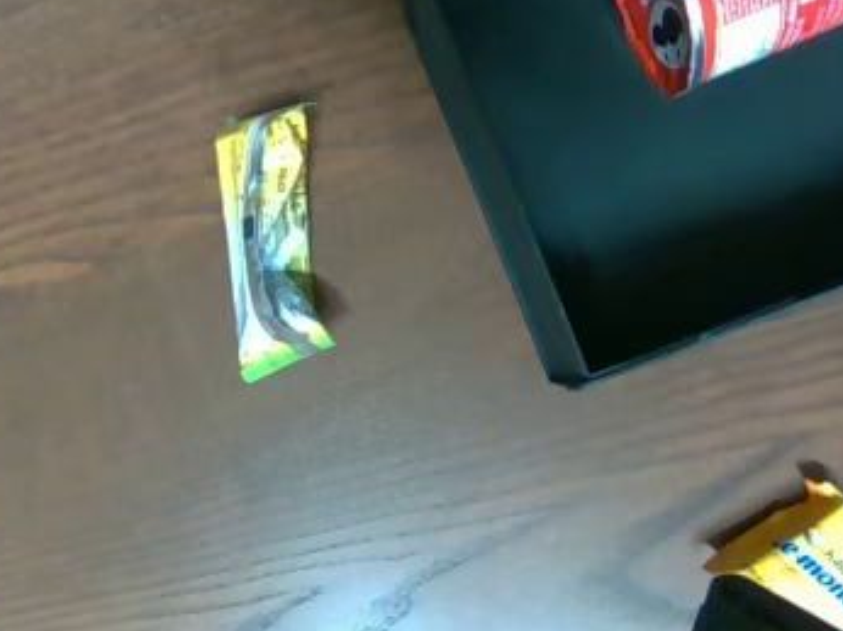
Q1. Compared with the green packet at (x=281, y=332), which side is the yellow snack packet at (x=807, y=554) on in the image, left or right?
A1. right

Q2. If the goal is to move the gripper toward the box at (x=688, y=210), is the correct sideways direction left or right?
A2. right

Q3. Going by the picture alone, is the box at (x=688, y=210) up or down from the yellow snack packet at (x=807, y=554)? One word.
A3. up

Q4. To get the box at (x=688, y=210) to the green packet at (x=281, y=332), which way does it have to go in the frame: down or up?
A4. down

